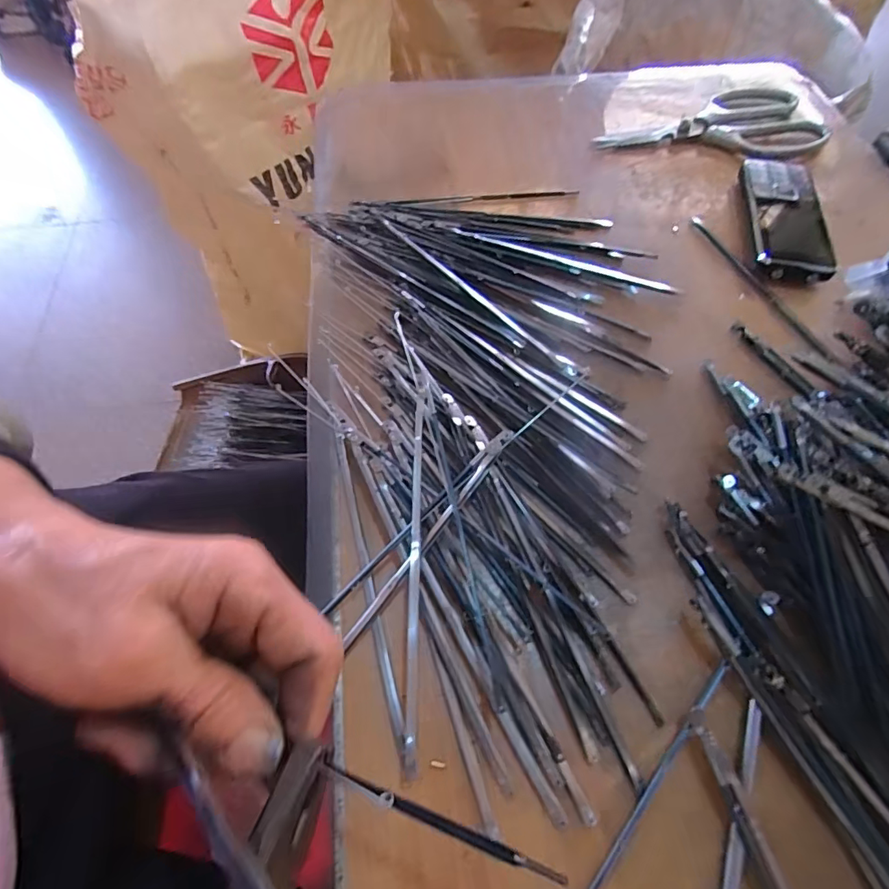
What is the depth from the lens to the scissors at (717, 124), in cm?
43.8
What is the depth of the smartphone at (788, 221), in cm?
37.9
